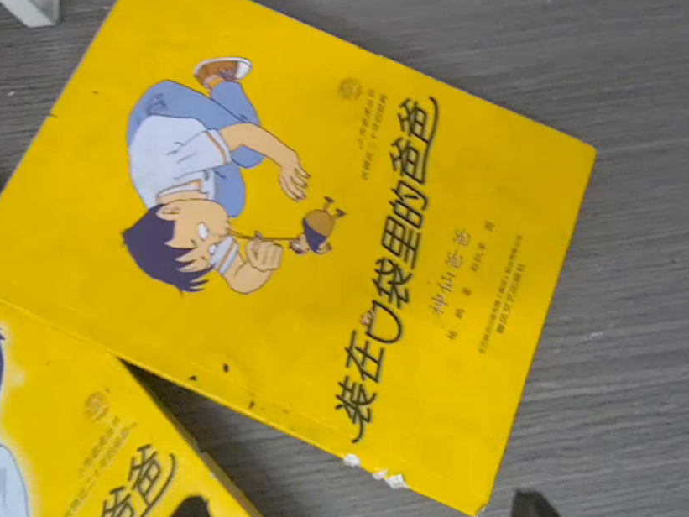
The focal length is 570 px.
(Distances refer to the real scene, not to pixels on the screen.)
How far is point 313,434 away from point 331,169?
9.4 cm

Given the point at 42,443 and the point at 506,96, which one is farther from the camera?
the point at 506,96

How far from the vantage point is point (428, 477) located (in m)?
0.213

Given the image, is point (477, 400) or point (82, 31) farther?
point (82, 31)

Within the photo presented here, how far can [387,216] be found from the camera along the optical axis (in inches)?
8.93

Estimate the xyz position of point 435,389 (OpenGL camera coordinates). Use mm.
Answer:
(34, -45, -218)

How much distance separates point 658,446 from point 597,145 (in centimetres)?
11.8

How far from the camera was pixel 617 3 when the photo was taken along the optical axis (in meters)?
0.252

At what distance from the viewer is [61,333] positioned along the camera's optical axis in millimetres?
224

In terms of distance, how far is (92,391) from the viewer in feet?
0.723

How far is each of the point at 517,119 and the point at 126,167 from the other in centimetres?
16.0

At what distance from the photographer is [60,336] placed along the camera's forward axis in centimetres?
22.4

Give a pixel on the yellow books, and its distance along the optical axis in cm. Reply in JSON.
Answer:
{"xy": [292, 227], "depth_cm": 22.5}

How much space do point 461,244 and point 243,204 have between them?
0.289 ft

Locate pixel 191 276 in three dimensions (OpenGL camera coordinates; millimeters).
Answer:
(-58, -5, -221)

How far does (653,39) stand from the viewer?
249 mm

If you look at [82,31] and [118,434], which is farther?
[82,31]

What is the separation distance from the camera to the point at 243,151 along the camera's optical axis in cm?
22.9
